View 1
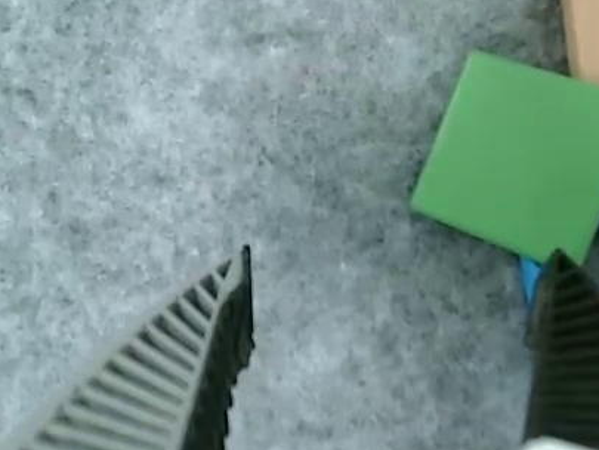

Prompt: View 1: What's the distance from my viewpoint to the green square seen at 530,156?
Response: approx. 0.129 meters

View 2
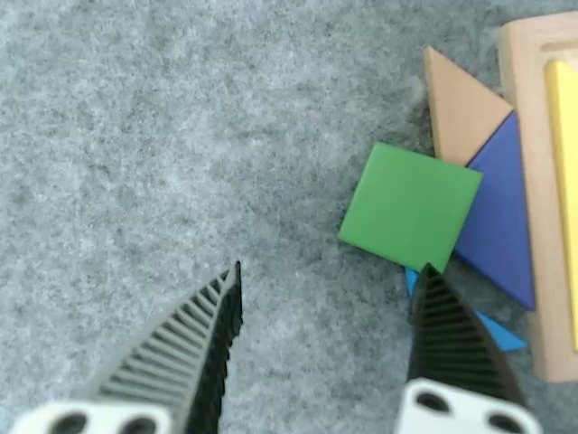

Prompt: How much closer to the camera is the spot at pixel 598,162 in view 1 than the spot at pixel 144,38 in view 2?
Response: 0.023 meters

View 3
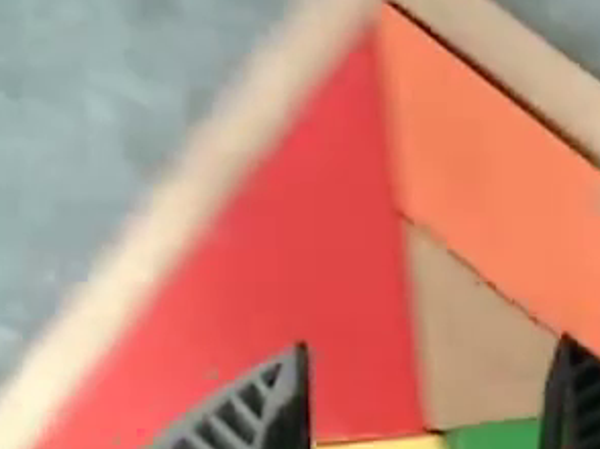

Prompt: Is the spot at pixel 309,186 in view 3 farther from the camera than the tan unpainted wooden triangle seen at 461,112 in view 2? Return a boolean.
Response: true

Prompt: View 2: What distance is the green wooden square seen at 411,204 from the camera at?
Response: approx. 0.129 meters

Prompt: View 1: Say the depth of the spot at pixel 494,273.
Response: approx. 0.145 meters

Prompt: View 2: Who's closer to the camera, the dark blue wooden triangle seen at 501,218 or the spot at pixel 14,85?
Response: the dark blue wooden triangle seen at 501,218

